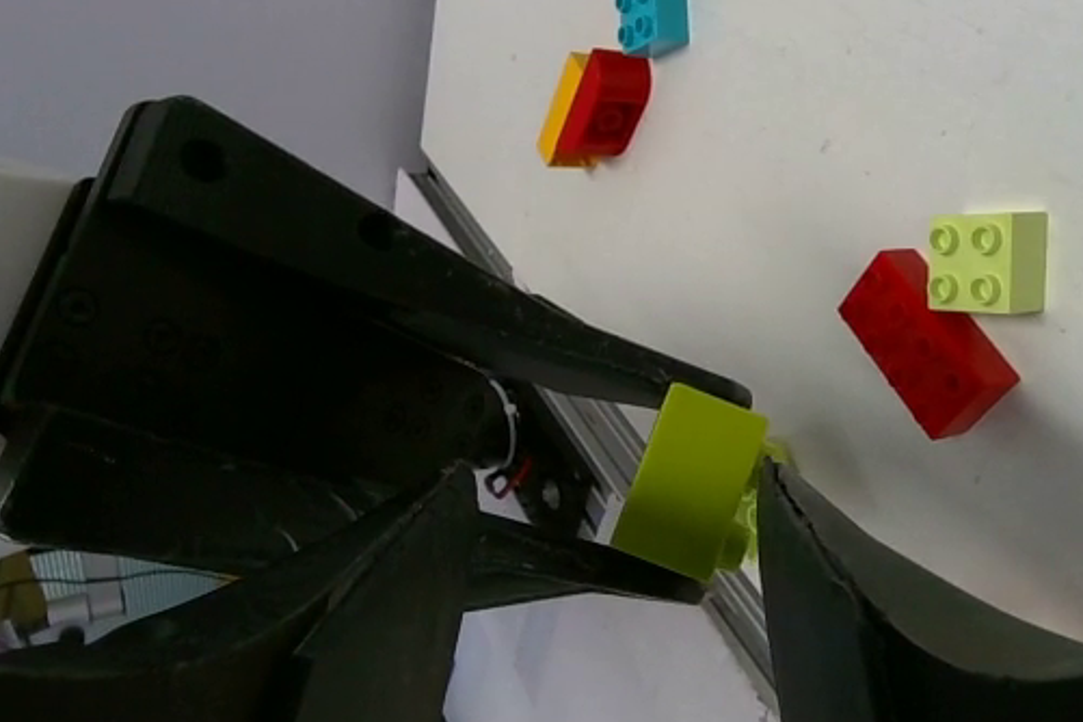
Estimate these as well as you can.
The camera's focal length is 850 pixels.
(1) Where, left or right, would the yellow lego at x=986, y=266 be in a left-right mirrored copy of the picture?
Solution: Left
(2) To move the yellow lego at x=986, y=266 farther from the frame's centre, would a right or left pan of the camera help?
Solution: Left
